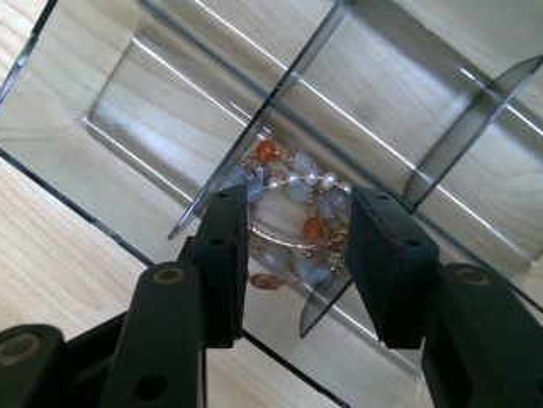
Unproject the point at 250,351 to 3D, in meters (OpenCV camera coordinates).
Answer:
(-0.009, 0.065, 0.163)

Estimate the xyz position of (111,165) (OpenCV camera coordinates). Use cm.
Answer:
(-6.7, -1.6, 15.3)

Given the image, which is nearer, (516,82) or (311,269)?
(516,82)

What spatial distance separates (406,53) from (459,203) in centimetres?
6.0

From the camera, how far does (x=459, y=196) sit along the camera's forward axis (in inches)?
5.60

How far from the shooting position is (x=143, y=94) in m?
0.145

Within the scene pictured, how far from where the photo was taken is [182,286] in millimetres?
66

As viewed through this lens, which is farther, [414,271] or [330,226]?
[330,226]

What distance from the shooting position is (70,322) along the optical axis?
16.8 cm

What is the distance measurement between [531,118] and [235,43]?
4.44 inches

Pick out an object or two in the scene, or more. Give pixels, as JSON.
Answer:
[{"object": "clear plastic box", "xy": [78, 94]}, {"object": "bead bracelet", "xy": [292, 196]}]

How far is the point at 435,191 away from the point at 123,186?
12.6 cm

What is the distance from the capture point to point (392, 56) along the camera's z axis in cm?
13.3

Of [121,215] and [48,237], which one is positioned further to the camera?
[48,237]

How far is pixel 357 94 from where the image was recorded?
136 mm

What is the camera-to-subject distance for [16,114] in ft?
0.374

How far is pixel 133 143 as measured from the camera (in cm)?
15.0

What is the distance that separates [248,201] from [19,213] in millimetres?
102
